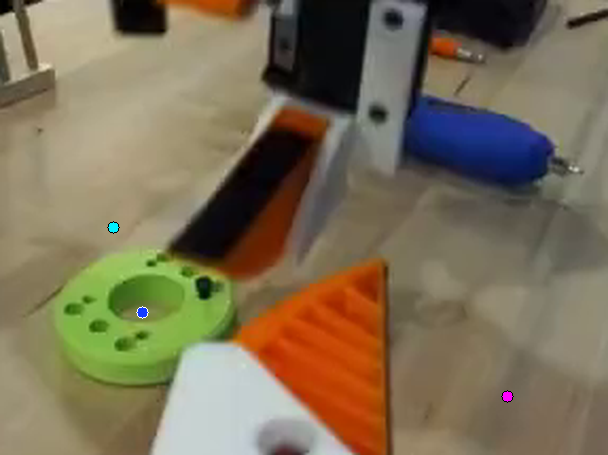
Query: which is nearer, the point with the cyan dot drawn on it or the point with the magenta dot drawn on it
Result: The point with the magenta dot drawn on it
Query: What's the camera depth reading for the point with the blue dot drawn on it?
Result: About 41.9 centimetres
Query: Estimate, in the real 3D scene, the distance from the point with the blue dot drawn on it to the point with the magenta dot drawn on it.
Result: About 19.5 centimetres
